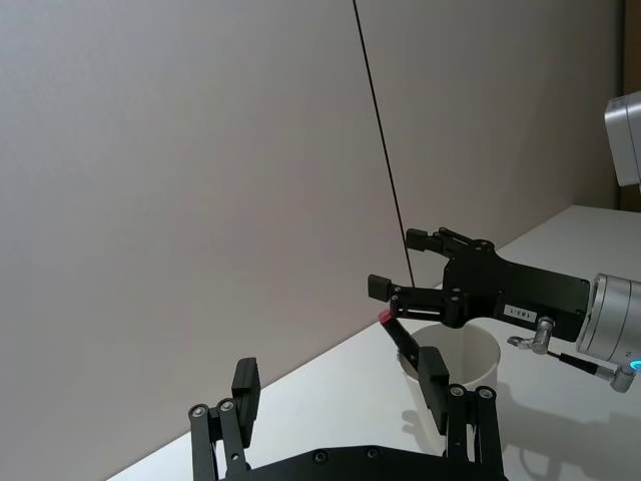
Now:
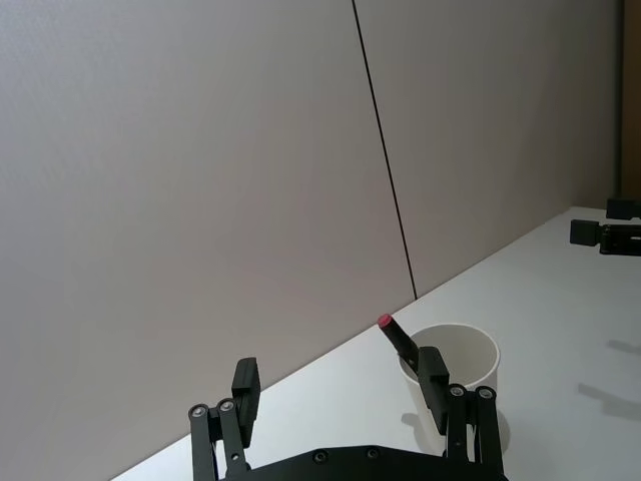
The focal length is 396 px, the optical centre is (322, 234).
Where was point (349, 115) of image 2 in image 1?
[348, 112]
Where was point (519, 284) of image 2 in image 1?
hidden
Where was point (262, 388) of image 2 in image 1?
[262, 387]
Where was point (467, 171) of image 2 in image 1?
[467, 169]
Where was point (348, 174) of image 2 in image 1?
[347, 171]
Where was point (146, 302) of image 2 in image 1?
[144, 300]
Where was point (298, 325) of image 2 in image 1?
[298, 323]
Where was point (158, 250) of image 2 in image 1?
[156, 247]
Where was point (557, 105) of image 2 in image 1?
[557, 102]
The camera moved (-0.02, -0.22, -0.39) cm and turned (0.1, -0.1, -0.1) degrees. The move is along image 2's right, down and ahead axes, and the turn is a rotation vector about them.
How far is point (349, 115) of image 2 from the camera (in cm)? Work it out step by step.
Same point in image 1: (348, 112)
Lens distortion: small
Corrected for the turn = (348, 112) rotated by (-0.1, 0.1, 0.1) degrees = (349, 113)
Disparity in y = 113 - 115 = -2 px, too small to triangulate
Depth ≈ 52.8 cm
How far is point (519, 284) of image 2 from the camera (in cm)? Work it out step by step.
Same point in image 1: hidden, so can't triangulate
Depth ≈ 60.9 cm
